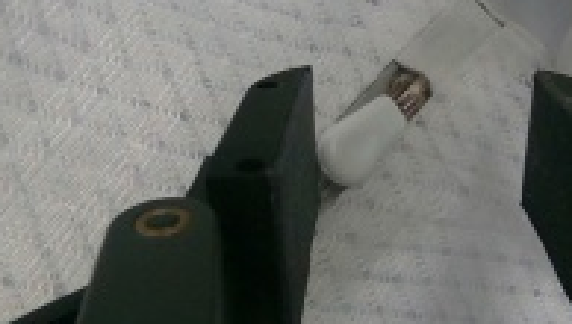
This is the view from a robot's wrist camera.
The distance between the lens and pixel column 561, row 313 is 0.128 m.
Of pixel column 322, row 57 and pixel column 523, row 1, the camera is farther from pixel column 523, row 1.
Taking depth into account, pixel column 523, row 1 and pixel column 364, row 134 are 0.066 m apart.
